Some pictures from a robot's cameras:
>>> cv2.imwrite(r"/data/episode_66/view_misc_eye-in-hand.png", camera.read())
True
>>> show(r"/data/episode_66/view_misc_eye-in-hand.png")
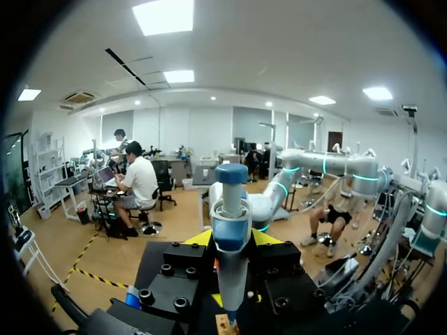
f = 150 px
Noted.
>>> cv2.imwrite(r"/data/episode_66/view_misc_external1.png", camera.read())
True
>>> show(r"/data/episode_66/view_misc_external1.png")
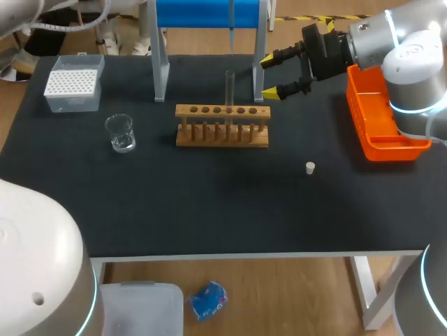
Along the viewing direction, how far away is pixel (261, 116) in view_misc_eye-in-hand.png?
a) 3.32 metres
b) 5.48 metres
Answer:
b
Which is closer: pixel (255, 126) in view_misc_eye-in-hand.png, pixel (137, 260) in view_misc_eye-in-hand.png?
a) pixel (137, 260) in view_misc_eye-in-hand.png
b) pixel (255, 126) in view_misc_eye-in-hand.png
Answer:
a
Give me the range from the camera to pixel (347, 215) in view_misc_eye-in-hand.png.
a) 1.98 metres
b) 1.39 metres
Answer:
b
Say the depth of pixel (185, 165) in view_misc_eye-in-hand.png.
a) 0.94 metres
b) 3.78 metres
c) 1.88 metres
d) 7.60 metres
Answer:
b
